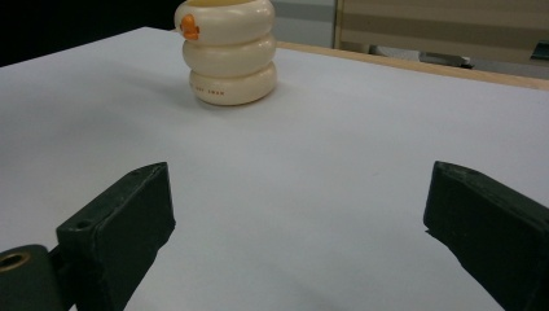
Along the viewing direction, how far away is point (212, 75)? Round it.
0.29 meters.
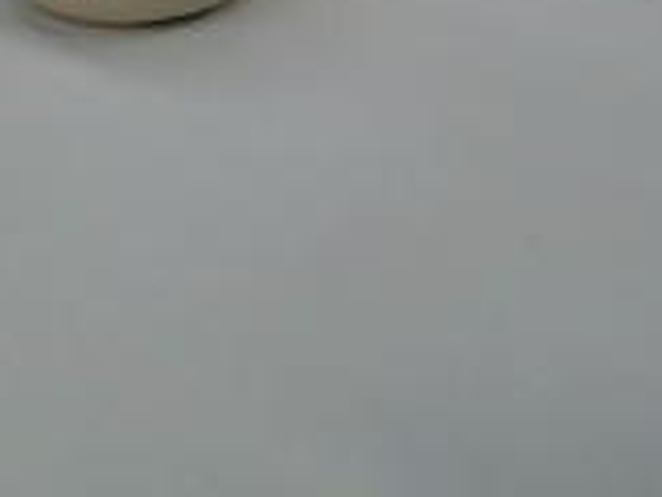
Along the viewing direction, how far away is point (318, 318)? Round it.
0.21 meters.
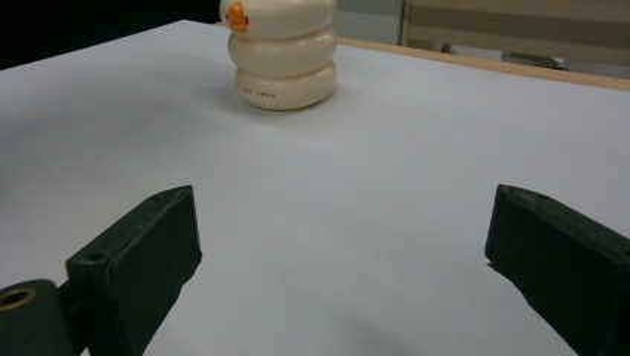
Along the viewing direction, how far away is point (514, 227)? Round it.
0.08 meters.
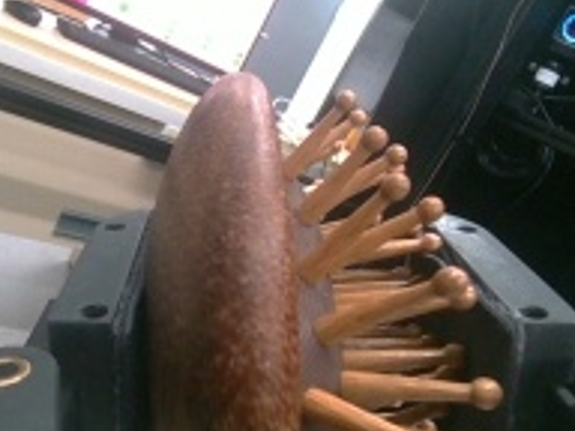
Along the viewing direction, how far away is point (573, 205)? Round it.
1.36 meters.
